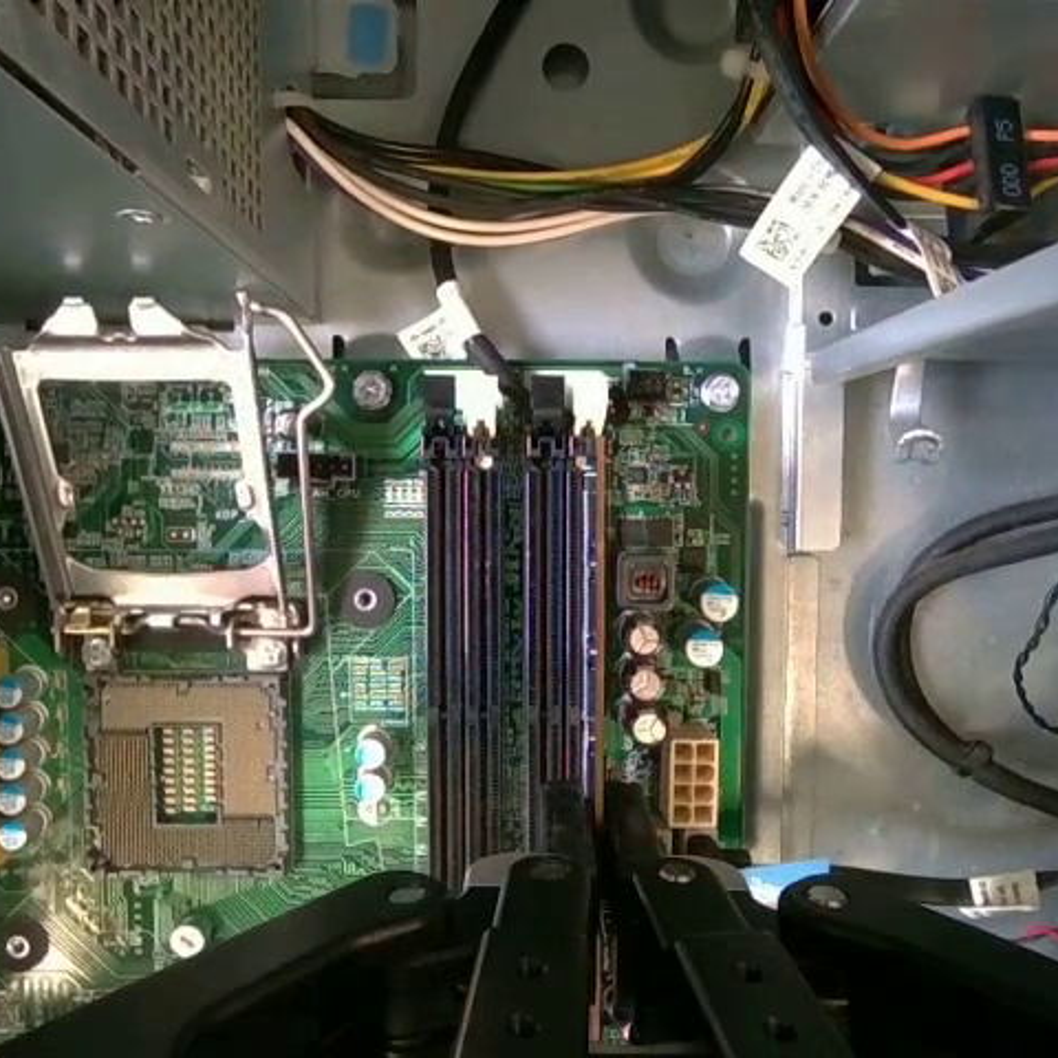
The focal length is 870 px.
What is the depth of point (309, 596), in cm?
17.7
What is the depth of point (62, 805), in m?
0.182
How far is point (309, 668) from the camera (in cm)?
18.2
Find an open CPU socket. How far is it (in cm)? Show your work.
Position in the image: (179, 772)
Endpoints: (91, 773), (283, 773)
Size in the image = 283 - 91 = 192 px
Physical size ≈ 4.0 cm
Depth = focal length × physical size / size in the image = 870 × 4.0 / 192 = 18.1 cm
